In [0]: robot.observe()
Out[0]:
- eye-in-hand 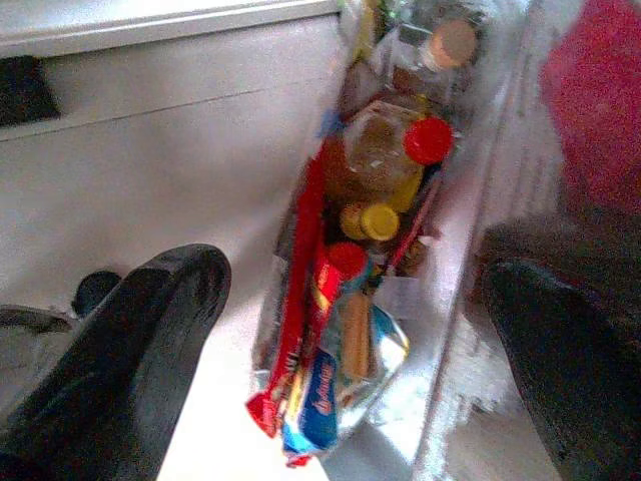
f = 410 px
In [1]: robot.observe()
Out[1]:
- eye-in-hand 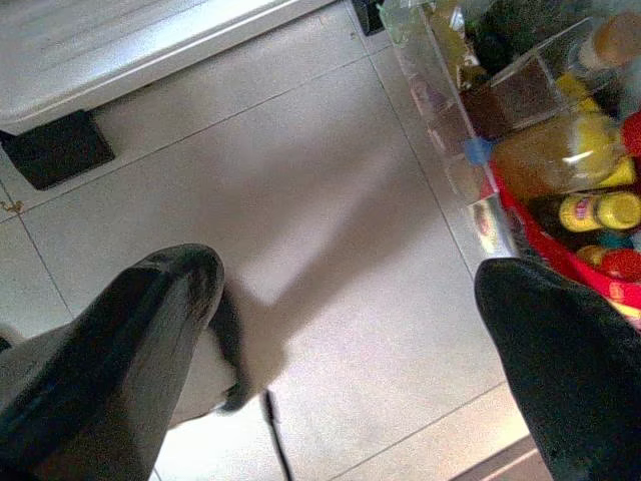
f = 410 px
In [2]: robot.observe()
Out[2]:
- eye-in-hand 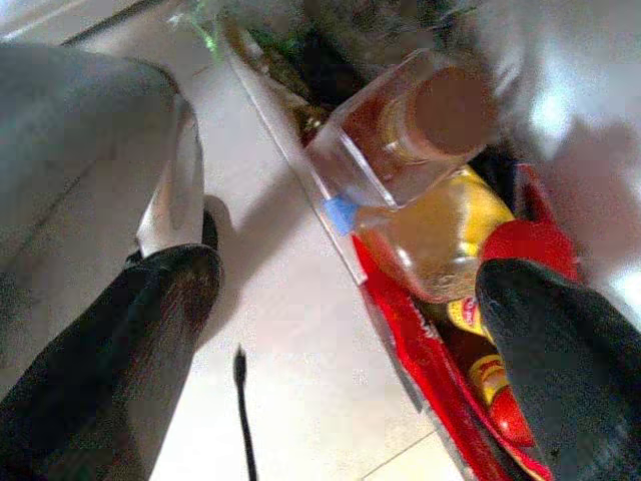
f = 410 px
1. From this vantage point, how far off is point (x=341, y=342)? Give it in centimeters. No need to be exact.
63
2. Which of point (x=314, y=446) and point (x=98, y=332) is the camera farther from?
point (x=314, y=446)
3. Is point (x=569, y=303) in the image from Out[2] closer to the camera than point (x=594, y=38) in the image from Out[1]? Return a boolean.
True
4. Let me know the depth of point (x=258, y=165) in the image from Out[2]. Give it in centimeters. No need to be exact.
60
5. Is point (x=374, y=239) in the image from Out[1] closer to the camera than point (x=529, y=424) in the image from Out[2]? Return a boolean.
False
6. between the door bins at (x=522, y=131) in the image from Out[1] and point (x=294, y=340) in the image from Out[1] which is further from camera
point (x=294, y=340) in the image from Out[1]
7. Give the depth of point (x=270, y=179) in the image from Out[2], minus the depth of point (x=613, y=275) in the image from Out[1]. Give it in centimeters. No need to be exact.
20
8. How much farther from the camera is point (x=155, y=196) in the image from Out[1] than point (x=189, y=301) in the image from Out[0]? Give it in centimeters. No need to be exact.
56
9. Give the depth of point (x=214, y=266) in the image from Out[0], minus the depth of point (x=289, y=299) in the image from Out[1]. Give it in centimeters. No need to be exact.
-56
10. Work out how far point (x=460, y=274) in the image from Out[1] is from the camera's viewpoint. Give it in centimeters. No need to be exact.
68
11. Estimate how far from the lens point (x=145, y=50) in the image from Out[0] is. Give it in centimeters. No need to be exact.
59
